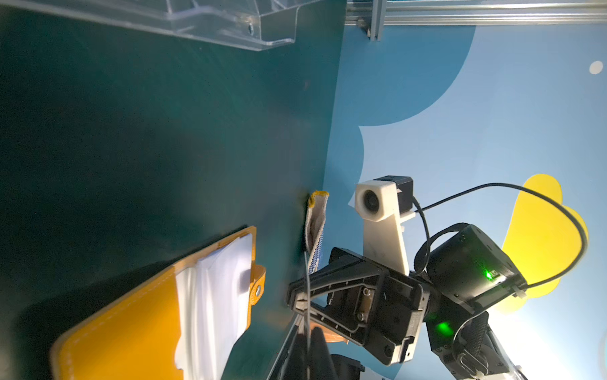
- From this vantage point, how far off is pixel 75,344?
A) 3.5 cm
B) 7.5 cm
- B
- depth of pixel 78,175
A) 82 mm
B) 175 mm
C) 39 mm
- A
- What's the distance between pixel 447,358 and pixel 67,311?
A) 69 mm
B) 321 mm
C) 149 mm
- B
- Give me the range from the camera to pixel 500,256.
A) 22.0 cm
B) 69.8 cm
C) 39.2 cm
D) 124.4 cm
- A
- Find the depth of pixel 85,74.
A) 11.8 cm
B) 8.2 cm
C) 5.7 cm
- B
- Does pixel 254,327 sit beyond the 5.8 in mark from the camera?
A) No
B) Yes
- B
